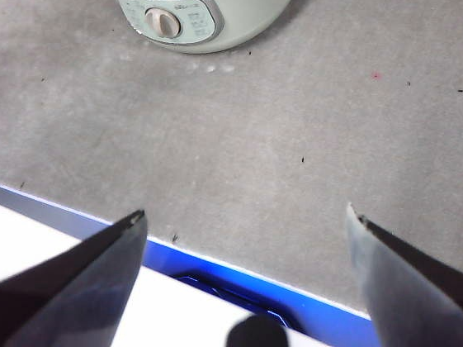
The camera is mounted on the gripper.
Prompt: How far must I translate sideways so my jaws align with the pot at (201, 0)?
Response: 5.2 centimeters left

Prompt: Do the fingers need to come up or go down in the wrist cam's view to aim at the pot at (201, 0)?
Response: up

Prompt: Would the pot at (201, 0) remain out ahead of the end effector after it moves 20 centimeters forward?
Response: yes

